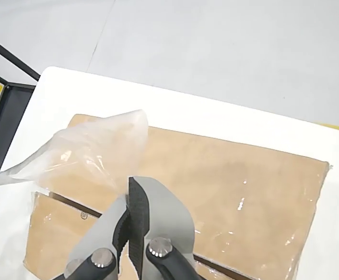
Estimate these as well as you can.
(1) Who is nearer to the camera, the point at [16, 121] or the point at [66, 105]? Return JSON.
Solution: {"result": "point at [66, 105]"}
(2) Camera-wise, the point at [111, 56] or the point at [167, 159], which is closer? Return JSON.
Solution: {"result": "point at [167, 159]"}
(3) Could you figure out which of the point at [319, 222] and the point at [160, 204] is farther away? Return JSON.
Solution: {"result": "point at [319, 222]"}
